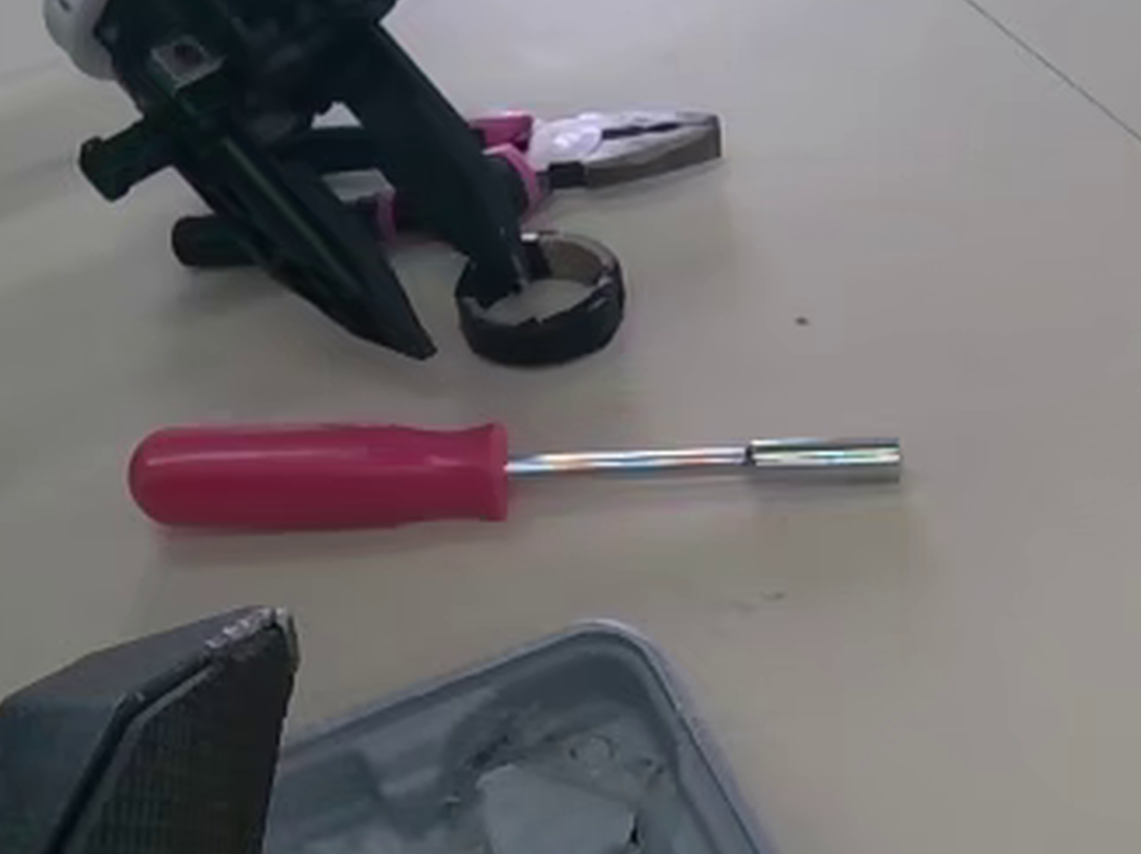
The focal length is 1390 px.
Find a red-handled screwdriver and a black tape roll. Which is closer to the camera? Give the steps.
Red-handled screwdriver: at (194, 477), depth ≈ 30.7 cm
Black tape roll: at (561, 257), depth ≈ 36.0 cm
Comparison: 30.7 < 36.0
Answer: red-handled screwdriver
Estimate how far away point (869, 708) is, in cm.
26.6
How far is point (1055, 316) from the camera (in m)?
0.336
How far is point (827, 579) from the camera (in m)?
0.289
